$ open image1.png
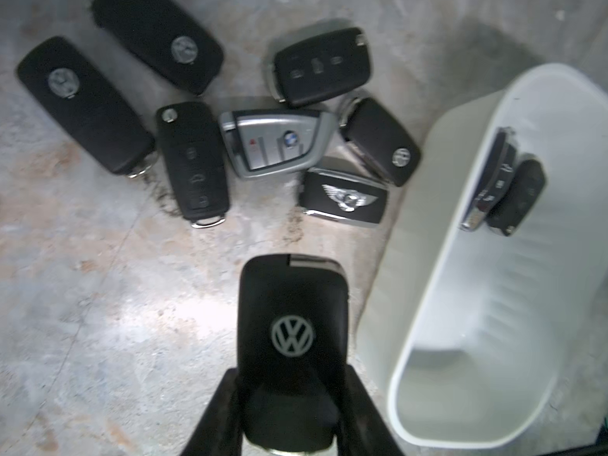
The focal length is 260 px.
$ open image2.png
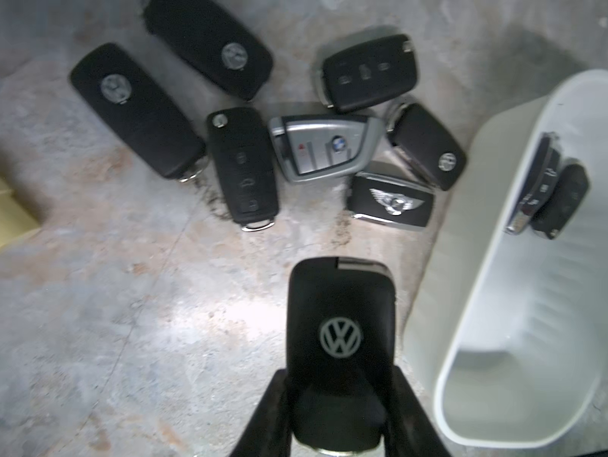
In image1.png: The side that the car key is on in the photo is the left.
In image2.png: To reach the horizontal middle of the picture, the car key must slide right.
